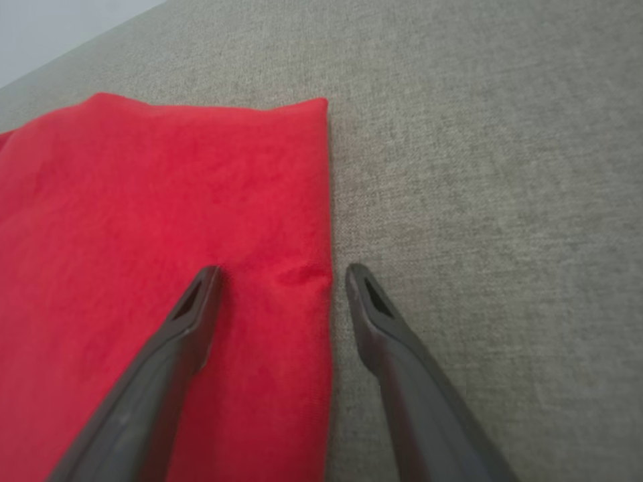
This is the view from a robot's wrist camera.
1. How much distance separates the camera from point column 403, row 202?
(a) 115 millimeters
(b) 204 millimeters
(a) 115 millimeters
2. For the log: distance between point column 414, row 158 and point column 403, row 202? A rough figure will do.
19 millimeters
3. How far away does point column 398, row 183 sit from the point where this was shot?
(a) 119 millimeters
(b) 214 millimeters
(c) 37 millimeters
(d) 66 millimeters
(a) 119 millimeters
